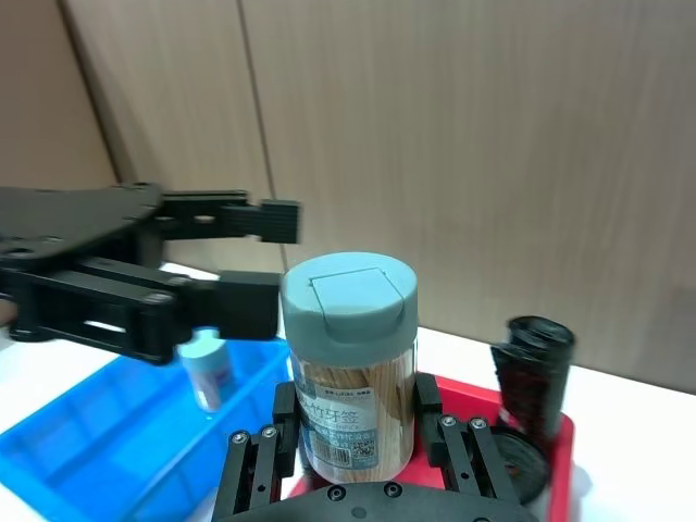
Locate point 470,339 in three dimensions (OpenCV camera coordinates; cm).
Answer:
(16.5, 10.4, 57.0)

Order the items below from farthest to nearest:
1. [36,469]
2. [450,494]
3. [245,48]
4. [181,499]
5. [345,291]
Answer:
[245,48]
[36,469]
[181,499]
[345,291]
[450,494]

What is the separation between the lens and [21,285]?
0.111m

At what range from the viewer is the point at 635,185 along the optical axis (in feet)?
1.303

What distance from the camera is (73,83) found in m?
0.732

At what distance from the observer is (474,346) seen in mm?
559

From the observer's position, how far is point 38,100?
69.3 cm

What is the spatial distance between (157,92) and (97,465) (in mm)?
538

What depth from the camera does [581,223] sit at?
436 millimetres

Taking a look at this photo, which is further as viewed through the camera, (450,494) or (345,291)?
(345,291)

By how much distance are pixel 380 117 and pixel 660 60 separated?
0.876 ft

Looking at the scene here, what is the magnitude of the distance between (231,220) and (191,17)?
0.525 metres

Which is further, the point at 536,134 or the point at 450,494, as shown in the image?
the point at 536,134

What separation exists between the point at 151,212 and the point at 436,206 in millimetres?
401

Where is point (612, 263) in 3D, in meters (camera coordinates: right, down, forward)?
(0.274, 0.002, 0.437)

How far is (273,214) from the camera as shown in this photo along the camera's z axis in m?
0.189

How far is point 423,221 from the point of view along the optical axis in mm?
531

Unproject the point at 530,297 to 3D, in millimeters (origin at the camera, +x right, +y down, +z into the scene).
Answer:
(215, 42, 500)

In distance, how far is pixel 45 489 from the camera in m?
0.330

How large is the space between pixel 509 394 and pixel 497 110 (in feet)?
0.917

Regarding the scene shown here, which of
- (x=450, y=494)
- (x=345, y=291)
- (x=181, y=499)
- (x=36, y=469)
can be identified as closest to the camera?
(x=450, y=494)

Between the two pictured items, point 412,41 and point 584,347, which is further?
point 584,347

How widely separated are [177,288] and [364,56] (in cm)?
44.2
